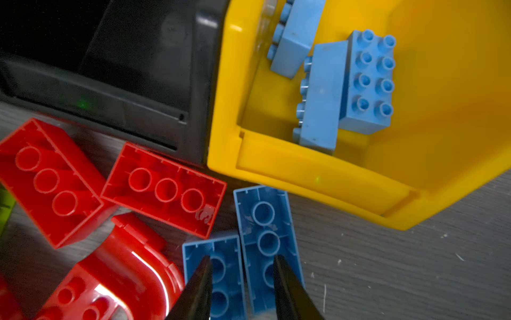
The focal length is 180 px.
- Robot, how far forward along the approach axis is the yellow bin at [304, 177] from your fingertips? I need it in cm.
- 1.9 cm.
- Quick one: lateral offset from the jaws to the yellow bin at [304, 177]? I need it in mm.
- 33 mm to the right.
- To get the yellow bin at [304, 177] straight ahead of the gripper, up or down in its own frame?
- Up.
